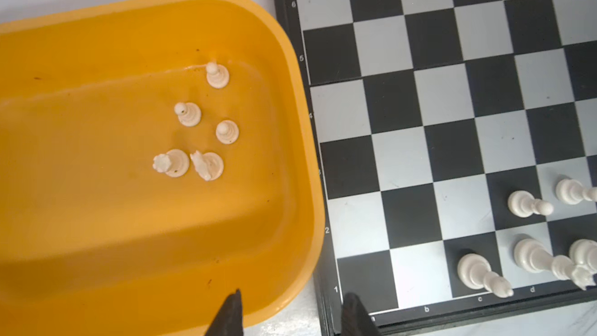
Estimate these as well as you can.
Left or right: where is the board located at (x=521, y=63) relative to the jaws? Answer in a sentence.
Measured against the claw, the board located at (x=521, y=63) lies right.
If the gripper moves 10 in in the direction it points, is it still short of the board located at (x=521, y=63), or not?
No.
